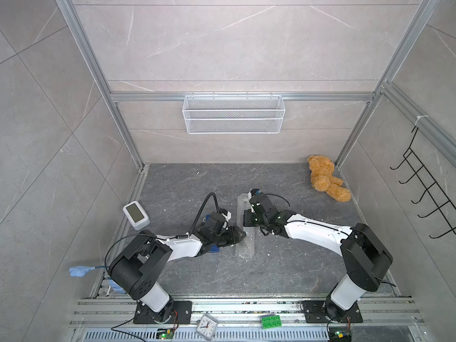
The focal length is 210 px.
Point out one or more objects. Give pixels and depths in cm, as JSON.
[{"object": "brown teddy bear", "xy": [321, 167], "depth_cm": 110.3}]
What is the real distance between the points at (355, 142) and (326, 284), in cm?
75.0
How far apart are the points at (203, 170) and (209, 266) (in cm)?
54.9
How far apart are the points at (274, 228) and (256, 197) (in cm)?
12.4
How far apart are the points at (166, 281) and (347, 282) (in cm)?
64.0
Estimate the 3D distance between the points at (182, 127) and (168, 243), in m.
0.57
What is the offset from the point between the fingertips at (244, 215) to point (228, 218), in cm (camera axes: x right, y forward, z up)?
-6.9, -3.7, -0.6
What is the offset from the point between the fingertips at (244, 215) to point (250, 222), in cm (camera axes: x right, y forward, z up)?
1.7, -10.0, -0.9
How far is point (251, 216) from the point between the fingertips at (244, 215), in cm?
11.0
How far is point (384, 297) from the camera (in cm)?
80.0
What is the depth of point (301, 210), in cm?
103.5
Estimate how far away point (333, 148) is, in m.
1.19
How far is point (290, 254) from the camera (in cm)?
89.9
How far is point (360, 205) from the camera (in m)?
1.11
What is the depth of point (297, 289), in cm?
80.8
